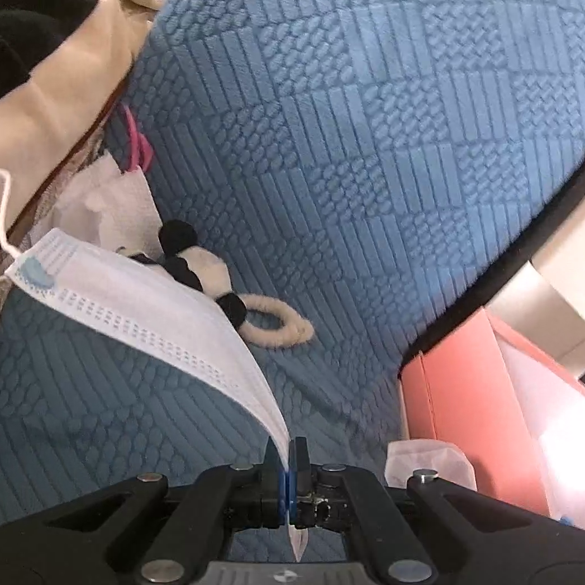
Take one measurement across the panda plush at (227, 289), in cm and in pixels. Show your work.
Real size ≈ 14.6 cm
Endpoints: (158, 239), (300, 343)
Size in the image = √((300 − 158)² + (343 − 239)²) = 176 px
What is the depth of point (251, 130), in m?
0.290
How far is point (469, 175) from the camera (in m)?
0.309
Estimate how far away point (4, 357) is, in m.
0.217
